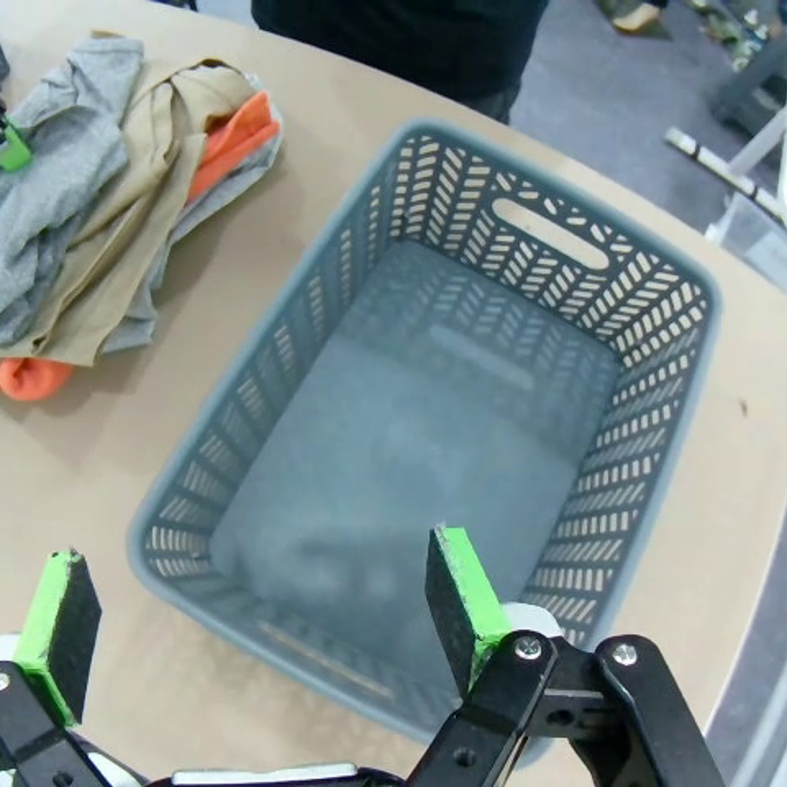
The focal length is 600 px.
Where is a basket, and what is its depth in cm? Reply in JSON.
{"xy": [451, 368], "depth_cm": 42.0}
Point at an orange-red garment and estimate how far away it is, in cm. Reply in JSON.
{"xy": [22, 377], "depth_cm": 32.7}
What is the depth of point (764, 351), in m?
0.452
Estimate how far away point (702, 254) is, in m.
0.473
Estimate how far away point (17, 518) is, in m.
0.371
